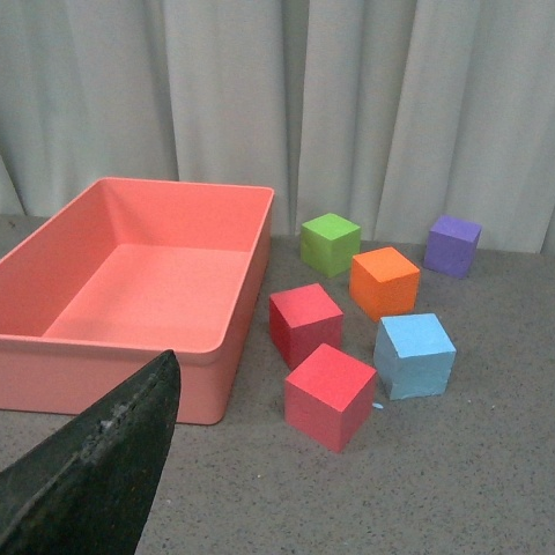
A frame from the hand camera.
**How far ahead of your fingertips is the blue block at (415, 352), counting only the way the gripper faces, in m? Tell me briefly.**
Still 0.265 m.

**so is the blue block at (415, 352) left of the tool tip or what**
nope

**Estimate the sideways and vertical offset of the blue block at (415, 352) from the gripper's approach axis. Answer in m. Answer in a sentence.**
Move the gripper 0.075 m right and 0.202 m down.

